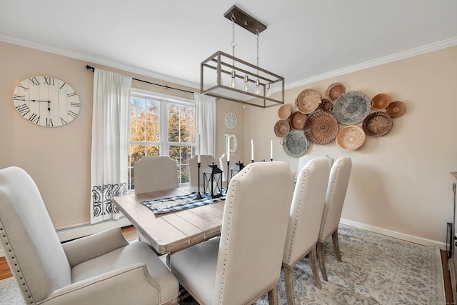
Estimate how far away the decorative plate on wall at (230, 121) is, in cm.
431.2
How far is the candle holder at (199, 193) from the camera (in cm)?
171.8
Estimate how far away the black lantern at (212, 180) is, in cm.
178.1
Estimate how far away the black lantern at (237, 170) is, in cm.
196.0
